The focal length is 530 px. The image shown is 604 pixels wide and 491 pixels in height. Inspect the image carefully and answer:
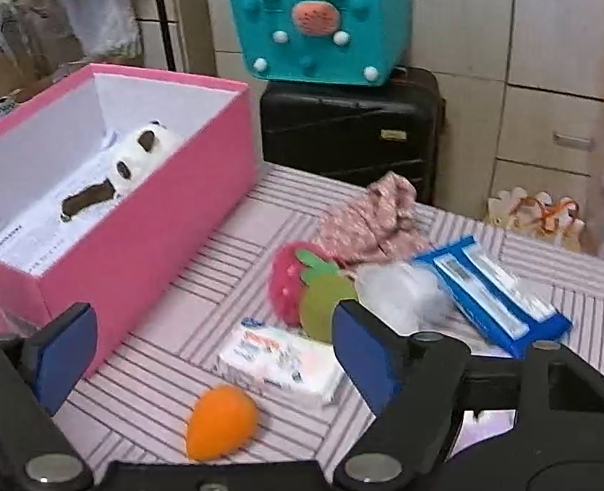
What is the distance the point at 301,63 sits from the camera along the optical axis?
3.279ft

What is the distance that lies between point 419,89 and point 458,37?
0.168 metres

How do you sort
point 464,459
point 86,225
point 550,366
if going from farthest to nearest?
point 86,225, point 550,366, point 464,459

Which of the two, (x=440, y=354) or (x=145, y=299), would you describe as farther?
(x=145, y=299)

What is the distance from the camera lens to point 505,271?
0.423 m

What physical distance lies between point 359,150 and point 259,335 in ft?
2.353

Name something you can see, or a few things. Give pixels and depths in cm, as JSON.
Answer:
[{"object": "black suitcase", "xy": [352, 131], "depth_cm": 101.1}, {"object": "carrot toy", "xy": [219, 421], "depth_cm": 31.3}]

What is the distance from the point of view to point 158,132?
19.18 inches

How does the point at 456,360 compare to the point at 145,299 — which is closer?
the point at 456,360

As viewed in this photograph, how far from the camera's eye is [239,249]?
0.479 metres

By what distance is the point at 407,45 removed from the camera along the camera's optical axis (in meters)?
1.082

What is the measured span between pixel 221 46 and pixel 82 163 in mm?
778

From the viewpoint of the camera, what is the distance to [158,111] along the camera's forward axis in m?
0.545

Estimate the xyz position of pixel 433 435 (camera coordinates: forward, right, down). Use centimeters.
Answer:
(7.1, 1.9, 2.7)

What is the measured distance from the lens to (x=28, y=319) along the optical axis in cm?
33.0

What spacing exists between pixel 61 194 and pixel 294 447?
37.6cm

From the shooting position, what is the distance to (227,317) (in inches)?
16.42

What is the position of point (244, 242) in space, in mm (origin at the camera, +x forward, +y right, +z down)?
(486, -52, -3)
